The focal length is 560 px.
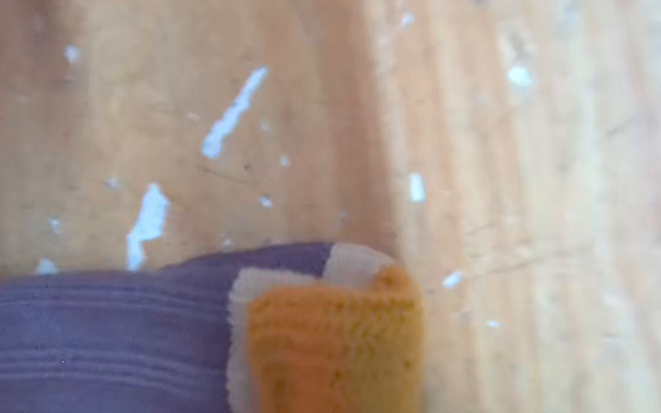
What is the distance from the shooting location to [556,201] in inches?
3.40

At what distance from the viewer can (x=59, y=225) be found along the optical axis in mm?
124

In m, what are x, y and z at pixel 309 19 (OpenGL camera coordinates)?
(-0.004, 0.029, -0.102)

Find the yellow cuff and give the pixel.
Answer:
(336, 410)

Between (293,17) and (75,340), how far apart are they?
78mm

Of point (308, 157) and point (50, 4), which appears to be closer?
point (308, 157)

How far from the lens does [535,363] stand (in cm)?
8.7

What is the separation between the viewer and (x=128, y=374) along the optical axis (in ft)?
0.38

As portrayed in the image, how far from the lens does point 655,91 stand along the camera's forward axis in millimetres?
82

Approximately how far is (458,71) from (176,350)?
72mm

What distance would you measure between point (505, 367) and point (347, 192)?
0.04 meters

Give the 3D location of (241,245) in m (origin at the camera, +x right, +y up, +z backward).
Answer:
(-0.017, -0.008, -0.107)

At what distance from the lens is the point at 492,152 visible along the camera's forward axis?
9.0cm

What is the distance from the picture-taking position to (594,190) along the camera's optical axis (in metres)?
0.08

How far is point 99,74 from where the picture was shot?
119 millimetres

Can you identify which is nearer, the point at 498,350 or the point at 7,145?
the point at 498,350

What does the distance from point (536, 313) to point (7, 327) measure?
0.11 meters

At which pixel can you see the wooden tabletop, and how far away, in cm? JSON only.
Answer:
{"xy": [651, 238], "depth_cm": 8.1}

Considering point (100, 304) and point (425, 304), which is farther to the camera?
point (100, 304)
